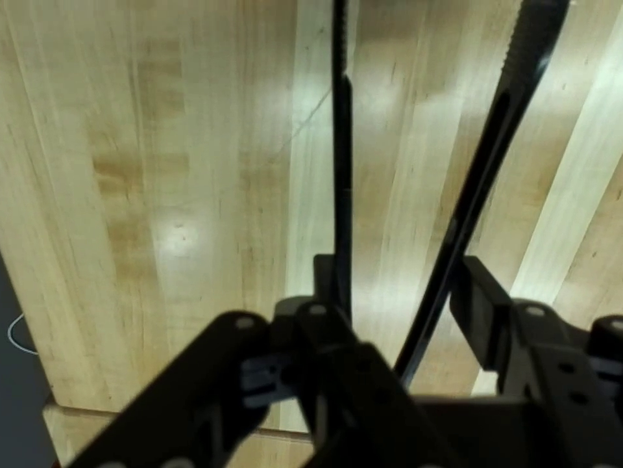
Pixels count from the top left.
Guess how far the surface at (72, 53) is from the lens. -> ~21.9 cm.
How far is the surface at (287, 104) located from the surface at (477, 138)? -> ~9.1 cm.
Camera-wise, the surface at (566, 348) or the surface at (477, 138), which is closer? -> The surface at (566, 348).
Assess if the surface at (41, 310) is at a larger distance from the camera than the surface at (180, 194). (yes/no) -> Yes.
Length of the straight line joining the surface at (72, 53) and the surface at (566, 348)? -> ~22.8 cm.
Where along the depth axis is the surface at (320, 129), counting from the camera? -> ~22.9 cm.
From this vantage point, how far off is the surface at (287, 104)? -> ~22.4 cm.
